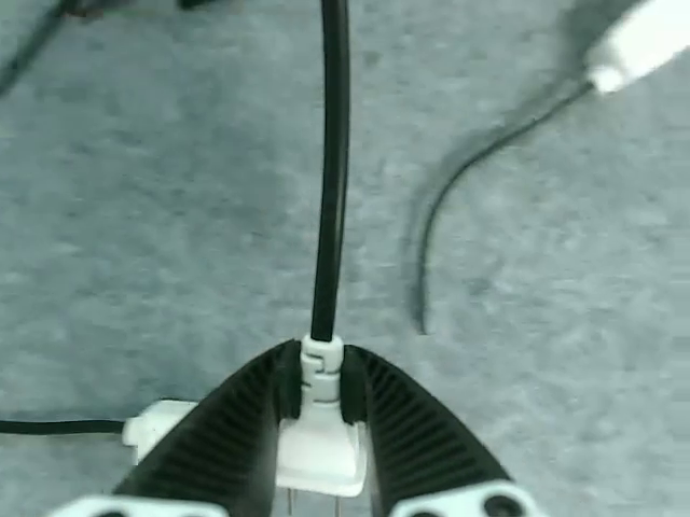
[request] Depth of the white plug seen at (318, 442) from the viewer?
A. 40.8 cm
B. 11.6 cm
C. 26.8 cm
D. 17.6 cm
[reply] B. 11.6 cm
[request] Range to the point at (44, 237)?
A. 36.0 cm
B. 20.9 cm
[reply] B. 20.9 cm
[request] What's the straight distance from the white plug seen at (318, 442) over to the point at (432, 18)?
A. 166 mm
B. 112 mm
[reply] A. 166 mm
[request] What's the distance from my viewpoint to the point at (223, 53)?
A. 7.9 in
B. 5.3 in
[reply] A. 7.9 in
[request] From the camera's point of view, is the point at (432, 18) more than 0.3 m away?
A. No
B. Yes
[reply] A. No
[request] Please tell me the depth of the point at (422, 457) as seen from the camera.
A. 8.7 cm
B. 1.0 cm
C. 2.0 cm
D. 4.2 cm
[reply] A. 8.7 cm
